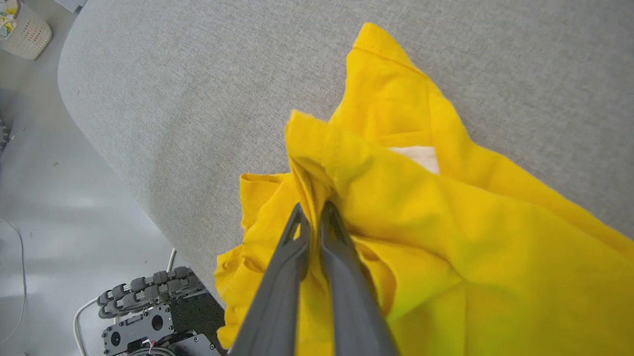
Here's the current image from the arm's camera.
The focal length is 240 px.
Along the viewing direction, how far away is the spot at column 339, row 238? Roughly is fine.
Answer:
~8 centimeters
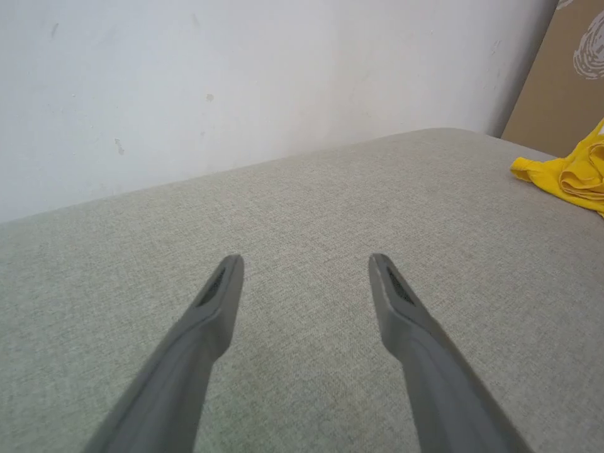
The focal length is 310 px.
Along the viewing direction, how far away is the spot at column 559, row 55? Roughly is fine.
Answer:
~73 centimeters
